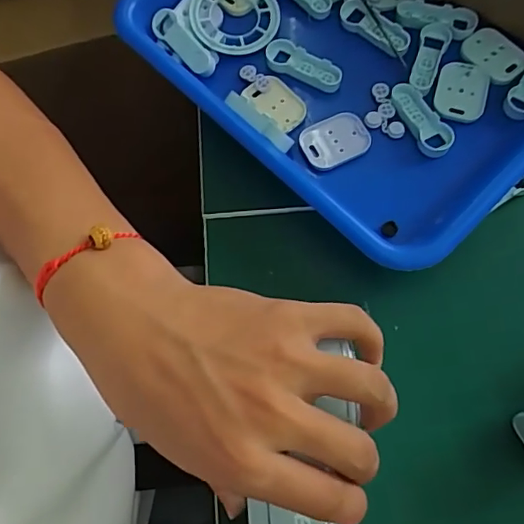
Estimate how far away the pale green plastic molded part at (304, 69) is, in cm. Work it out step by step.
Endpoints: (265, 49), (341, 81)
Physical size ~ 5.1 cm
Size in the image = sqrt((341 - 265)**2 + (81 - 49)**2) = 82 px
Focal length ~ 520 px
Depth = focal length * physical size / size in the image = 520 * 5.1 / 82 = 32.3 cm
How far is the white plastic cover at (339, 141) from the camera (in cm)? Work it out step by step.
Endpoints: (304, 154), (365, 126)
Physical size ~ 4.0 cm
Size in the image = sqrt((365 - 304)**2 + (154 - 126)**2) = 67 px
Depth = focal length * physical size / size in the image = 520 * 4.0 / 67 = 31.0 cm
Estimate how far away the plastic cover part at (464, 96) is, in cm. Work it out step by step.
Endpoints: (461, 62), (461, 122)
Physical size ~ 3.6 cm
Size in the image = 122 - 62 = 60 px
Depth = focal length * physical size / size in the image = 520 * 3.6 / 60 = 31.2 cm
